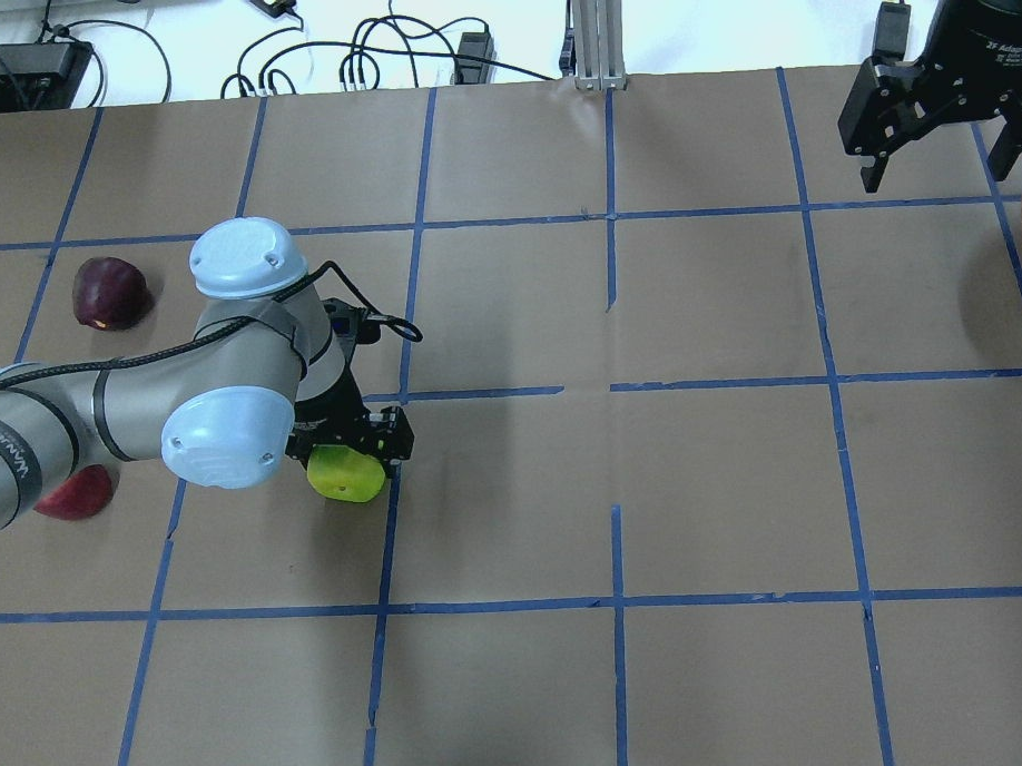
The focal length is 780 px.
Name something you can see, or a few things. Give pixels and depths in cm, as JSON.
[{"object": "dark purple apple", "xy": [108, 293], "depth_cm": 91.2}, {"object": "aluminium frame post", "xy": [598, 23], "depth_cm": 96.7}, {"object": "black cables bundle", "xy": [357, 56], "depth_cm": 118.6}]
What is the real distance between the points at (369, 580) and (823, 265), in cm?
63.3
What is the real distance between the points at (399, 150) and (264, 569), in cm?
56.6
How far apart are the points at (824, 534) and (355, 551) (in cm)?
49.1
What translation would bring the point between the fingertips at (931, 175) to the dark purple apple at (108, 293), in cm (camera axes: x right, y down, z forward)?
-81.6, 3.9, 34.5
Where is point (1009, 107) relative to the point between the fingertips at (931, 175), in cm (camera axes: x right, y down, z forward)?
1.4, -1.9, -8.1
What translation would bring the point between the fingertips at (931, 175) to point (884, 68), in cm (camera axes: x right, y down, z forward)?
-6.7, -4.0, -8.9
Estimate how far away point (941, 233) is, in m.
0.944
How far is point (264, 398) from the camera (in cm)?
52.9
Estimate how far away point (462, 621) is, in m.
0.783
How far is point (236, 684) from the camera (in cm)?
77.2
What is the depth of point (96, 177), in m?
1.058
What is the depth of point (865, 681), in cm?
74.2
